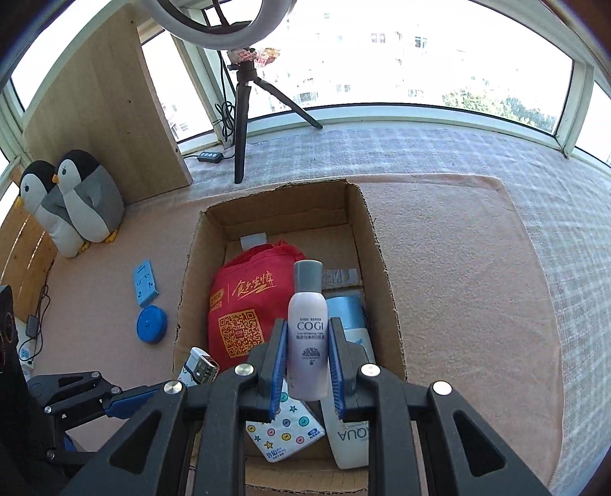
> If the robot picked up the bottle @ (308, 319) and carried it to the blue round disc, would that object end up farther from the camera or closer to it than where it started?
farther
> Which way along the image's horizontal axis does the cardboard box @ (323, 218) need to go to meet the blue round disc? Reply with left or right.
left
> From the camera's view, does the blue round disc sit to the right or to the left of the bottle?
left
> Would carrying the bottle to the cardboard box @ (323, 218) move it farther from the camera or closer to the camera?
farther
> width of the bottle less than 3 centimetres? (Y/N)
Y
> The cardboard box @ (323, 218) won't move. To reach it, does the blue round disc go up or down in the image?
up
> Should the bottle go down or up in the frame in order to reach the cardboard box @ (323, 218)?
up
